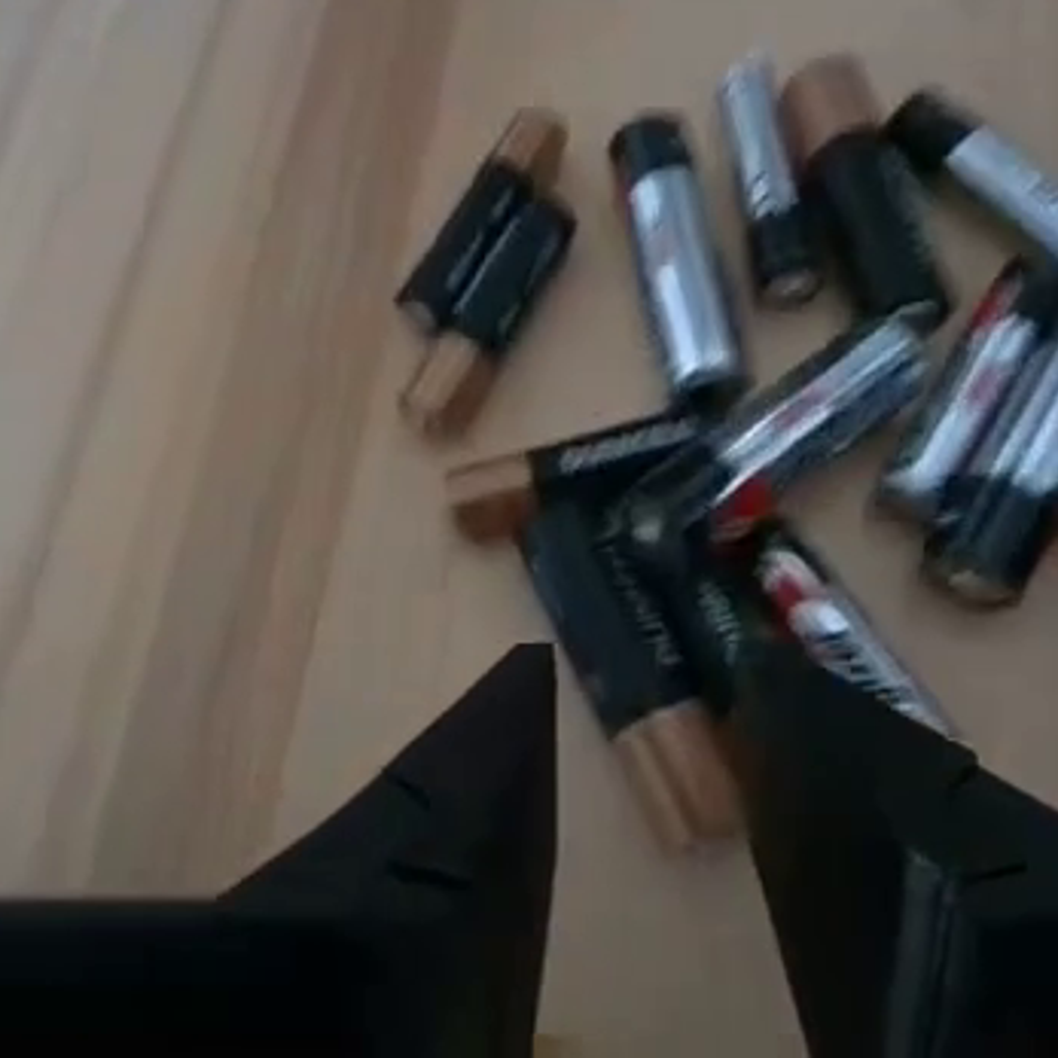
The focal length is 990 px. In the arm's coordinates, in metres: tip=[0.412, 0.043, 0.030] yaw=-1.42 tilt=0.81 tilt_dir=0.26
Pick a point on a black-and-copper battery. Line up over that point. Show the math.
Black-and-copper battery: at (632, 647)
Where the gripper would land: (638, 737)
Error right in the image: about 0.000 m
Error up in the image: about 0.011 m
Image right, in the arm's axes = (cos(yaw), sin(yaw)) = (cos(-1.42), sin(-1.42)) = (0.150, -0.989)
Image up, in the arm's axes = (-sin(yaw), cos(yaw)) = (0.989, 0.150)
Move = error right * image right + error up * image up = 0.000 * (0.150, -0.989) + 0.011 * (0.989, 0.150) = (0.011, 0.002) m
Goal = tip + move = (0.412, 0.043) + (0.011, 0.002) = (0.423, 0.045) m
Distance to move = sqrt(0.011^2 + 0.002^2) = 0.011 m
Lined up before the move (within 0.02 m)? 0.011 < 0.02, so yes
